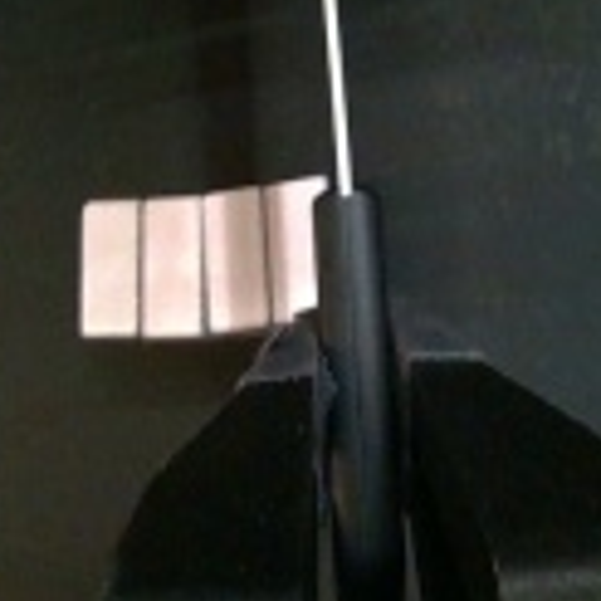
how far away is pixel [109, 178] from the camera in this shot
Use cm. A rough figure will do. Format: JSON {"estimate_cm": 31}
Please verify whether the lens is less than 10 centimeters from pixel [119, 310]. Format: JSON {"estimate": false}
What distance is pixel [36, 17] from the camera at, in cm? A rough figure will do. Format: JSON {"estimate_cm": 31}
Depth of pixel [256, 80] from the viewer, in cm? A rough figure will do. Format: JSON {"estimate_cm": 30}
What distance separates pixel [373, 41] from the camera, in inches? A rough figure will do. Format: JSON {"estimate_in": 11}
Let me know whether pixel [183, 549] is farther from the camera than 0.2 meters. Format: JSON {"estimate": false}
